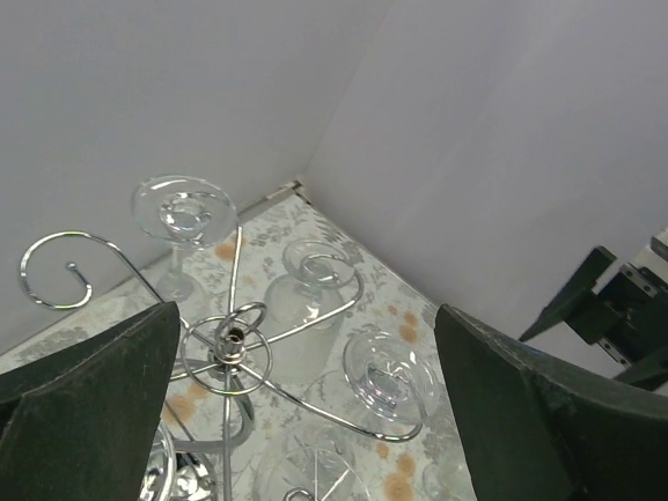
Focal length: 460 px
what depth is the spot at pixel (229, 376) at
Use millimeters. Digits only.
267
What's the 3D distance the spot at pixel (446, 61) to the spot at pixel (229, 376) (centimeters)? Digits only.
68.0
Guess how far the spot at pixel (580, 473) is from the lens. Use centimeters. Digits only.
7.0
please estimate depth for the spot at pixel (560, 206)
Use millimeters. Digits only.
755
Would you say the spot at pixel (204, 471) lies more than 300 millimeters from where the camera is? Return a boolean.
true
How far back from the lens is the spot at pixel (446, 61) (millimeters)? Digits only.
766
